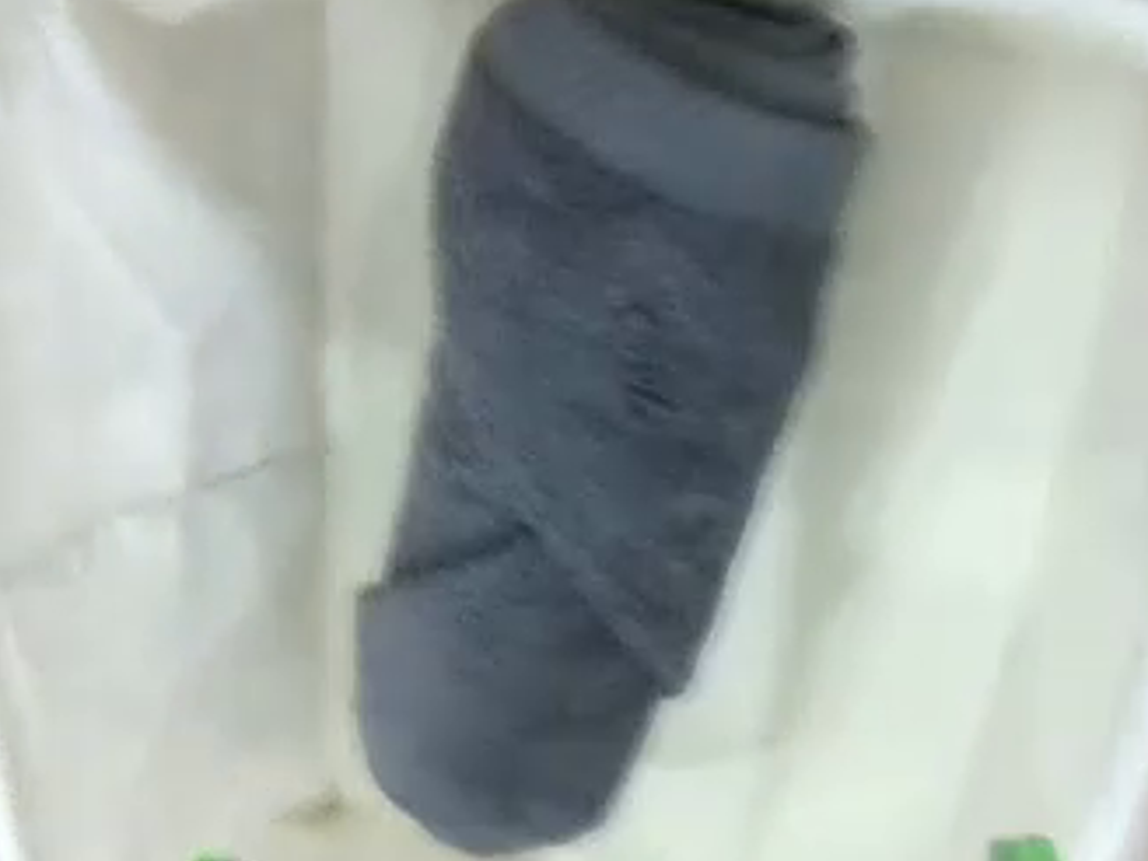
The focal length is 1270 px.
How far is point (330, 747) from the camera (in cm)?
39.2
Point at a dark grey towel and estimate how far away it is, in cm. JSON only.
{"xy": [607, 404], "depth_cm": 24.7}
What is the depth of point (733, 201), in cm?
22.6
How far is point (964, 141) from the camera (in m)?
0.264
